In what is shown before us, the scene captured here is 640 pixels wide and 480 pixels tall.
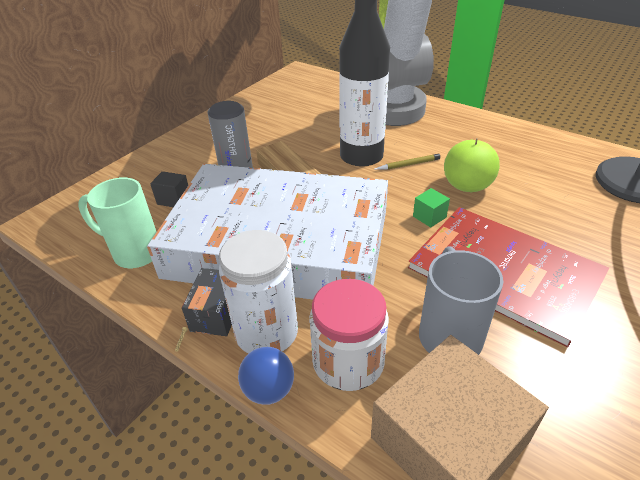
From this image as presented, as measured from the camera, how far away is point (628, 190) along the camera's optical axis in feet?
2.373

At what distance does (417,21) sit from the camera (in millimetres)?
795

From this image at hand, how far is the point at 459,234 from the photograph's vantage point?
26.38 inches

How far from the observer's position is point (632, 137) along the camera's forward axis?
2.189 m

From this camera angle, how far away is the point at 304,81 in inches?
42.62

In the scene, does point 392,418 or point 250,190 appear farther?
point 250,190

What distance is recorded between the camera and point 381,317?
462 millimetres

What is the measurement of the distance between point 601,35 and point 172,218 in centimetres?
340.2

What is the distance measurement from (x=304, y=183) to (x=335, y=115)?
1.052 ft

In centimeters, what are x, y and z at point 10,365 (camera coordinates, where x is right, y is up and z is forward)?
(-88.5, -35.9, 139.6)

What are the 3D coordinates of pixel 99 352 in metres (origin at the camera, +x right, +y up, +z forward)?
(-0.484, -0.247, 1.071)

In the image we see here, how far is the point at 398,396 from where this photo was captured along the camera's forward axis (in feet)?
1.421

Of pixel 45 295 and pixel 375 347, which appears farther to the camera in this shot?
pixel 45 295

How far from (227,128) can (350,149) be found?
0.698 ft

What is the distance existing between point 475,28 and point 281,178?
1.788 m

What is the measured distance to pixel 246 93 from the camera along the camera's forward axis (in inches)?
41.24

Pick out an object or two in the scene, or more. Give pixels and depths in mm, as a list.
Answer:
- jar (348, 334): 450 mm
- ball (266, 375): 471 mm

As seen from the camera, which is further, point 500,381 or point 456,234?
point 456,234
